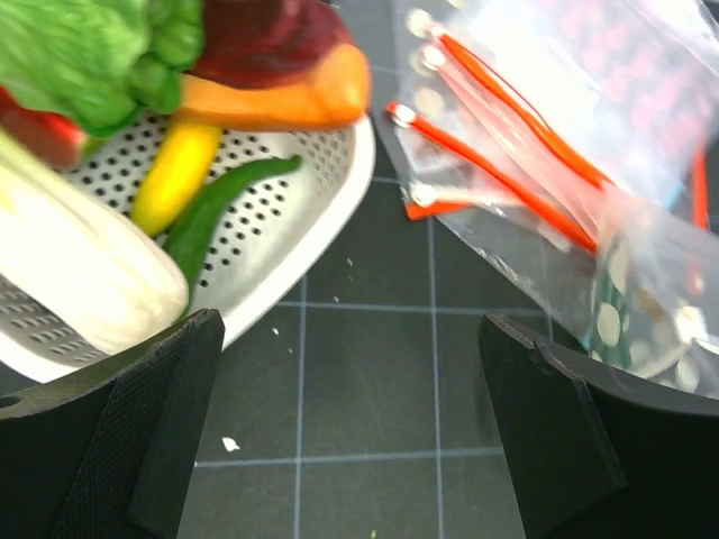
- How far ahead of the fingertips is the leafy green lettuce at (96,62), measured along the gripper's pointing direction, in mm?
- About 119 mm
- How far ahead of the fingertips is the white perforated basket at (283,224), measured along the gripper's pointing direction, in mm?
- About 157 mm
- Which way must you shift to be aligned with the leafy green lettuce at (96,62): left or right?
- Left
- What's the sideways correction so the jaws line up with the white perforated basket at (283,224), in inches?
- Left: 2.1 in
